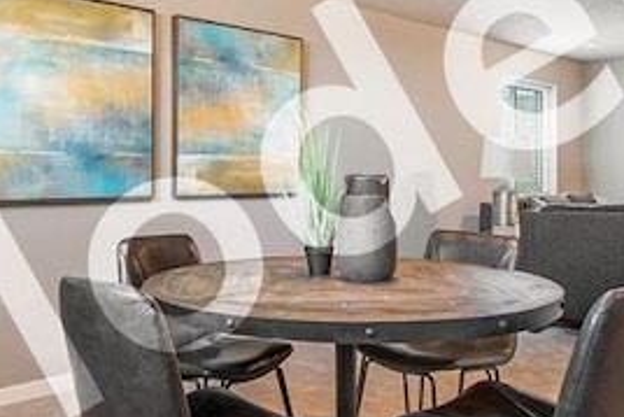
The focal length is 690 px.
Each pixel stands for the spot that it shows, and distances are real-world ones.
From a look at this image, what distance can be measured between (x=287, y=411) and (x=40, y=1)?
7.35ft

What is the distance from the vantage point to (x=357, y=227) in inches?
84.1

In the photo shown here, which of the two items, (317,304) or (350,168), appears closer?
(317,304)

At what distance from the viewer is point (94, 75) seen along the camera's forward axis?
3454 mm

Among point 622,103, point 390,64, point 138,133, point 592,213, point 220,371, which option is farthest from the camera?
point 622,103

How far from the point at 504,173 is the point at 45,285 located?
15.0ft

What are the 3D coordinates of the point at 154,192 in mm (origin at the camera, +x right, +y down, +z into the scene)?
(-888, -97, 3808)

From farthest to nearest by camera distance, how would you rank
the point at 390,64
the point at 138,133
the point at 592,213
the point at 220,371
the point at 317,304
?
1. the point at 390,64
2. the point at 592,213
3. the point at 138,133
4. the point at 220,371
5. the point at 317,304

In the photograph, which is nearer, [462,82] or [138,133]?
[138,133]

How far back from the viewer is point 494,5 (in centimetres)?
519

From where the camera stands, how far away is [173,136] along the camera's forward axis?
12.7 ft

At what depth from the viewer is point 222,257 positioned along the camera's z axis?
13.7 feet

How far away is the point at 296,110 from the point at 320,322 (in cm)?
318

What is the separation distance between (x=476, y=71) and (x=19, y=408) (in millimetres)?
4700

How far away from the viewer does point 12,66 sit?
316 cm

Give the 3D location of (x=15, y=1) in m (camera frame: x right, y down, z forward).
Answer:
(-1.42, -0.99, 3.15)

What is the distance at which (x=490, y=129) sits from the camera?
21.3 ft

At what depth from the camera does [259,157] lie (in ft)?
14.4

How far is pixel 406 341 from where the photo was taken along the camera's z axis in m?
1.63

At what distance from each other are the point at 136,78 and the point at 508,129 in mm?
4241

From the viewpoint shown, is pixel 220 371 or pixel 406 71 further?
pixel 406 71

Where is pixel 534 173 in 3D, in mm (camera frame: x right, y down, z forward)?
(2221, -372, 7247)

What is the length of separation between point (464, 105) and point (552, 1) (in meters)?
1.34
